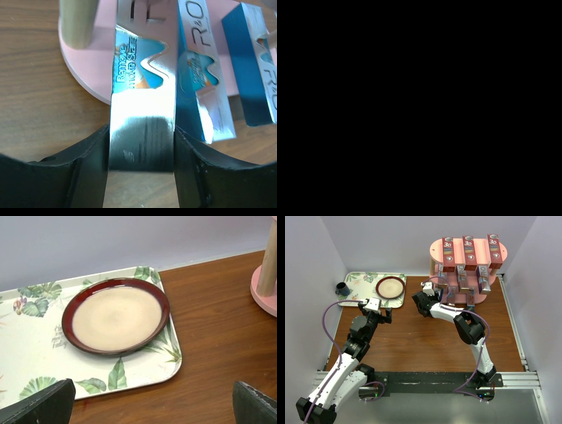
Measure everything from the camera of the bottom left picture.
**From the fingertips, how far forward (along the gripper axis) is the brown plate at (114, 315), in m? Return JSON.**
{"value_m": 0.312}

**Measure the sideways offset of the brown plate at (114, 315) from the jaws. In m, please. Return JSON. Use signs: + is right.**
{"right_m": -0.091}

